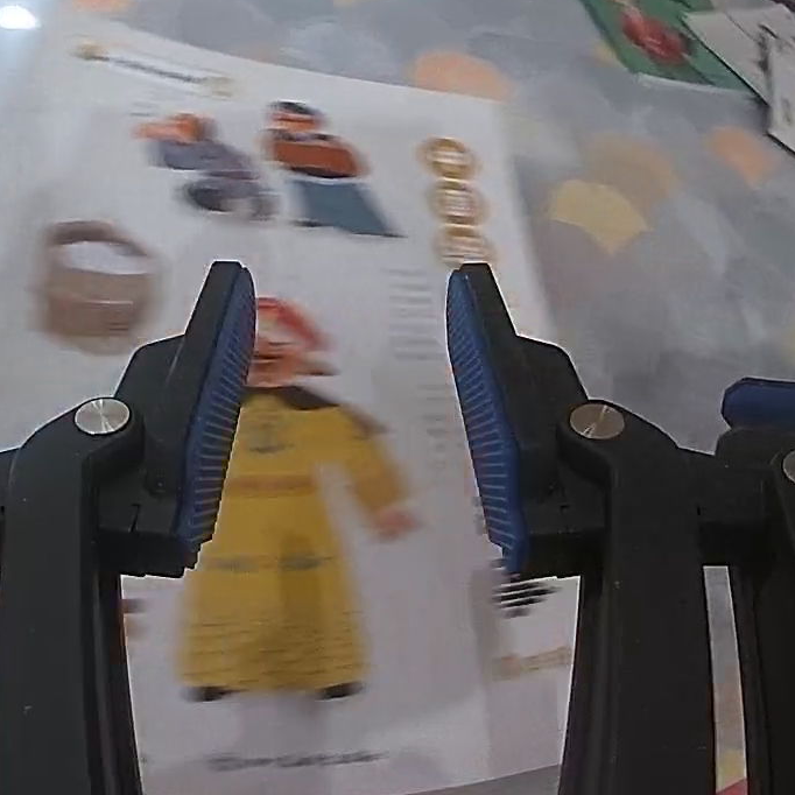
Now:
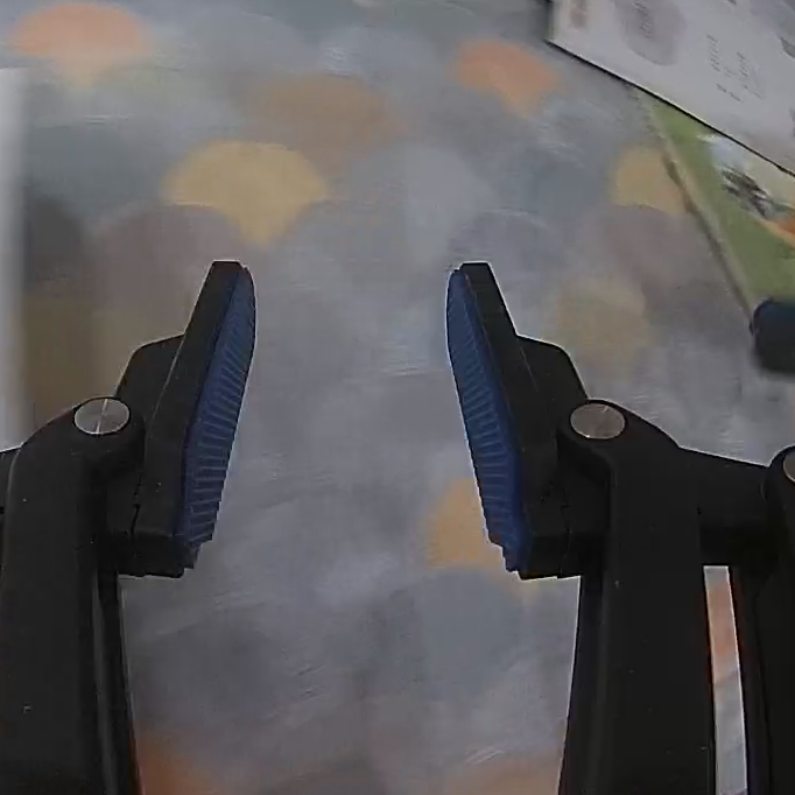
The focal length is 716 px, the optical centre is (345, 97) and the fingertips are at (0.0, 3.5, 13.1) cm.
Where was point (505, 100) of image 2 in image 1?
[743, 174]
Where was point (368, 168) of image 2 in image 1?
[668, 212]
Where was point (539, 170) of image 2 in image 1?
[769, 230]
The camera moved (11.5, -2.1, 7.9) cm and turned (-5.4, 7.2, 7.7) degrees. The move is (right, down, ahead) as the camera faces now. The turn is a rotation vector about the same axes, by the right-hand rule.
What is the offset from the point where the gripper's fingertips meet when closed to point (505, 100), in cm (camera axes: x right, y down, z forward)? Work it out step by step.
In image 1: (743, 174)
Lens distortion: too large to triangulate
Depth: about 32.7 cm
Right of the camera = (x - centre x) * depth / focal length = (505 - 345) * 32.7 / 716 = 7.3 cm
Down from the camera = (y - centre y) * depth / focal length = (100 - 97) * 32.7 / 716 = 0.1 cm
From the fingertips = (right, down, depth) - fingertips = (7.3, 0.1, 32.7) - (0.0, 3.5, 13.1) = (7.3, -3.4, 19.6) cm
Is that point where the fingertips would close? no
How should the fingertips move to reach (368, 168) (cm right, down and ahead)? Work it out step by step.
In image 1: (668, 212)
Lens distortion: too large to triangulate
Depth: about 27.4 cm
Right of the camera = (x - centre x) * depth / focal length = (368 - 345) * 27.4 / 716 = 0.9 cm
Down from the camera = (y - centre y) * depth / focal length = (168 - 97) * 27.4 / 716 = 2.7 cm
From the fingertips = (right, down, depth) - fingertips = (0.9, 2.7, 27.4) - (0.0, 3.5, 13.1) = (0.9, -0.8, 14.3) cm
Is that point where the fingertips would close? no
